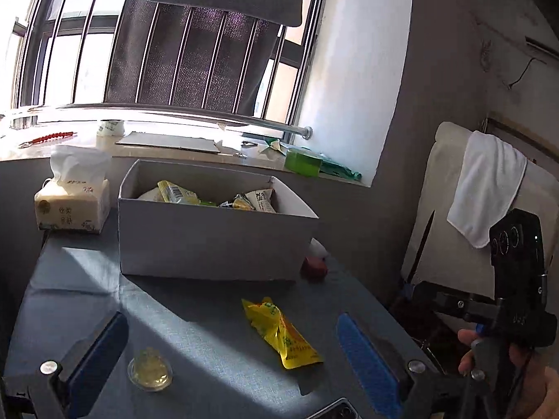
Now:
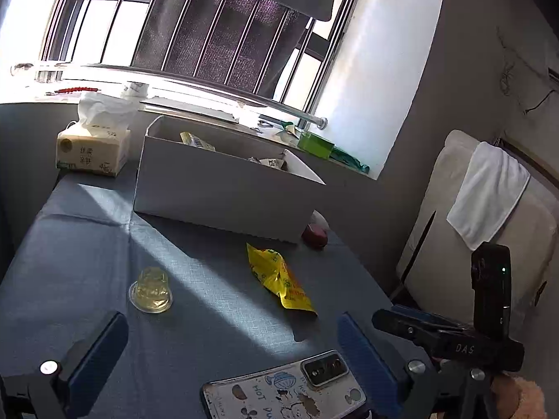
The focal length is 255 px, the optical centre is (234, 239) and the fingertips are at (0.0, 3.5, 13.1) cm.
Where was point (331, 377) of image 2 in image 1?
out of view
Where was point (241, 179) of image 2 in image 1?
[228, 228]
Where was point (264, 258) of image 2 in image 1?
[262, 313]
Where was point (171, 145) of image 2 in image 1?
[147, 205]
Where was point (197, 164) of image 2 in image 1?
[179, 221]
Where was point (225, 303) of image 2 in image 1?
[226, 368]
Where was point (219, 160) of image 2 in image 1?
[201, 213]
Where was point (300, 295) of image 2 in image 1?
[302, 350]
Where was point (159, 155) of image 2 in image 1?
[137, 216]
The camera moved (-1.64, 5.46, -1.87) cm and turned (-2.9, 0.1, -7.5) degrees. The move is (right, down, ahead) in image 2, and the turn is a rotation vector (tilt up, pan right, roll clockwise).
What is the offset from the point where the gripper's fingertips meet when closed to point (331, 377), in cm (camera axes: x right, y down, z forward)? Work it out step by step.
Same point in image 1: out of view, so can't triangulate
Depth by eye ≈ 21.8 cm
Right of the camera ≈ 9.9 cm
Down from the camera ≈ 14.1 cm
From the fingertips = (right, down, depth) − fingertips = (9.9, 14.1, 21.8) − (0.0, 3.5, 13.1) = (9.9, 10.6, 8.7) cm
Between the fingers? no
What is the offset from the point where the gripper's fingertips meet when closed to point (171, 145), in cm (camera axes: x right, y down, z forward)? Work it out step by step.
Same point in image 1: (147, 205)
Lens distortion: too large to triangulate
Depth by eye ≈ 31.8 cm
Right of the camera ≈ -8.4 cm
Down from the camera ≈ -12.6 cm
From the fingertips = (right, down, depth) − fingertips = (-8.4, -12.6, 31.8) − (0.0, 3.5, 13.1) = (-8.4, -16.1, 18.7) cm
Between the fingers? no
